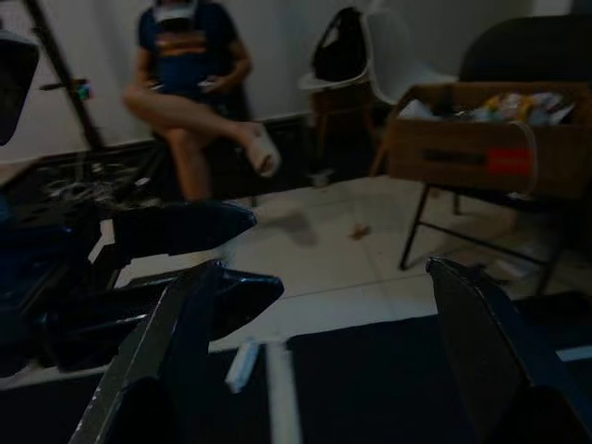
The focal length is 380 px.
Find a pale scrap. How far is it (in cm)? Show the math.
Pixel: (242, 365)
Edge pixels: (231, 391), (254, 341)
Span in pixels = sqrt((254 - 231)**2 + (391 - 341)**2) = 55 px
Real span ~ 14.3 cm
Distance = focal length * real span / span in pixels = 380 * 14.3 / 55 = 98.8 cm
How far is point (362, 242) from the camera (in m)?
1.399
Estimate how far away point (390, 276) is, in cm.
123.9
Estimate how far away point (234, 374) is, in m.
0.987
